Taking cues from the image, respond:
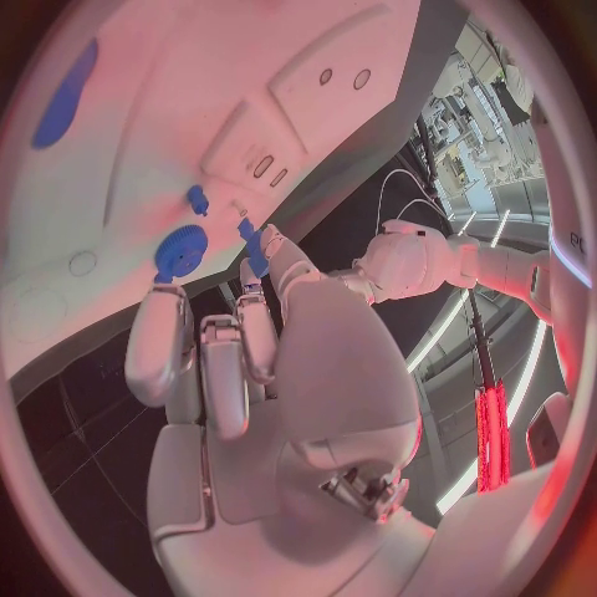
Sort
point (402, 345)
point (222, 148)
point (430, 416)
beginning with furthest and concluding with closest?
point (430, 416) > point (402, 345) > point (222, 148)

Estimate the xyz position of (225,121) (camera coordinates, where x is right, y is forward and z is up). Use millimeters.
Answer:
(-42, 78, 89)

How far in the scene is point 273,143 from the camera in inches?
4.80

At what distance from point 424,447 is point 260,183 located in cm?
308.2

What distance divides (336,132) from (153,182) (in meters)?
0.193

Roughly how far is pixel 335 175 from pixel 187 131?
293mm

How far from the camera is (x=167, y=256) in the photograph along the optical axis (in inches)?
4.98

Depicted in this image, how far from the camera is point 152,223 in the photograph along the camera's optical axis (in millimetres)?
98

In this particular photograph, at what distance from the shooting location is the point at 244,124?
0.291 ft

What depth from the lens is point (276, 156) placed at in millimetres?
140

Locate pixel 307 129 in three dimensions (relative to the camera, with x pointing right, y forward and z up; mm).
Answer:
(15, 130, 129)

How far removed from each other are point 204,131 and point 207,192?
51mm

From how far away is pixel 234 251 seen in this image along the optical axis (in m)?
0.277

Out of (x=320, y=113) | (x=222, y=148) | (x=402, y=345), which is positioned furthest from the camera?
(x=402, y=345)

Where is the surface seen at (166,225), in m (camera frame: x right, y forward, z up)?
(-0.106, 0.113, 0.049)

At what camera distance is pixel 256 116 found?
8.9 cm

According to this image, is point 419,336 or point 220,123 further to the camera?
point 419,336

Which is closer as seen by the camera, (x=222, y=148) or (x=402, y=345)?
(x=222, y=148)

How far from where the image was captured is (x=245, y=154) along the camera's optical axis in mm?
113

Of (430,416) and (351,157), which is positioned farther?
(430,416)

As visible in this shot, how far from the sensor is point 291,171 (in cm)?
18.1

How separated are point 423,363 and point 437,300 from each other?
2.227 m

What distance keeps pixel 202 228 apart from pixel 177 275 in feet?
0.158
